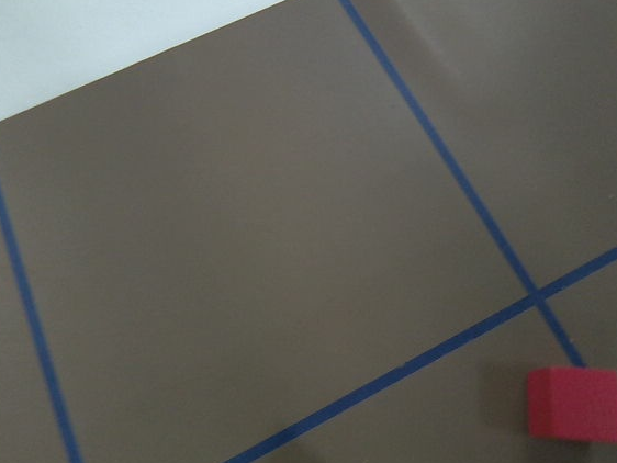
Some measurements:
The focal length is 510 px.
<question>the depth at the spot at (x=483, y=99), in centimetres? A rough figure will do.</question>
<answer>Seen from the camera, the spot at (x=483, y=99) lies at a depth of 45 cm.</answer>
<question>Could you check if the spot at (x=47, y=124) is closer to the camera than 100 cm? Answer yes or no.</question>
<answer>yes</answer>
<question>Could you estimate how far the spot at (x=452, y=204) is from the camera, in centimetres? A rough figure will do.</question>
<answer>In camera coordinates, the spot at (x=452, y=204) has a depth of 42 cm.</answer>
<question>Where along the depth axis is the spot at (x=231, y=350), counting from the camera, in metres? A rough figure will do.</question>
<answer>The spot at (x=231, y=350) appears at a camera distance of 0.38 m.</answer>
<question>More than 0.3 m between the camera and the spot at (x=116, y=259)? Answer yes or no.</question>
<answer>yes</answer>
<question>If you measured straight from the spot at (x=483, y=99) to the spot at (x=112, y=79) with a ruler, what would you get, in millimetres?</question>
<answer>A string stretched from the spot at (x=483, y=99) to the spot at (x=112, y=79) would measure 327 mm.</answer>
